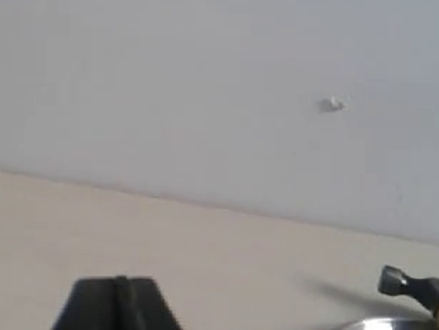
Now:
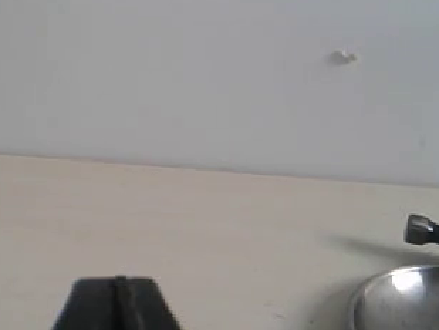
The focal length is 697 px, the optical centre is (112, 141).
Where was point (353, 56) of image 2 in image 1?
[341, 104]
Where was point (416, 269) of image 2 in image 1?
[388, 320]
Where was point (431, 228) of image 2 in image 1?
[404, 281]
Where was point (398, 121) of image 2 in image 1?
[380, 172]
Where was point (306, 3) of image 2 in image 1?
[299, 48]
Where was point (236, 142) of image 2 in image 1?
[220, 179]
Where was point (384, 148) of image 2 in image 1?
[364, 197]
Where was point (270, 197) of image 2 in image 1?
[249, 235]
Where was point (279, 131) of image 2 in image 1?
[262, 171]
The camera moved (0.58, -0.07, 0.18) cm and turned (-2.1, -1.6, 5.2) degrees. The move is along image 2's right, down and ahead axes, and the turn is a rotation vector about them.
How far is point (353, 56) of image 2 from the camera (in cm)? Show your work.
In image 1: (341, 104)
Lens distortion: small
With the camera's turn undone = (341, 104) rotated by (2.1, 1.6, -5.2) degrees = (358, 56)
Parallax in x = 358 - 353 = 5 px, too small to triangulate
Depth by eye ≈ 64.0 cm
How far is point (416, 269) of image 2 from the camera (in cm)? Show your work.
In image 1: (388, 320)
Lens distortion: small
With the camera's turn undone = (388, 320) rotated by (2.1, 1.6, -5.2) degrees = (422, 268)
Parallax in x = 422 - 416 = 6 px, too small to triangulate
Depth by eye ≈ 51.2 cm
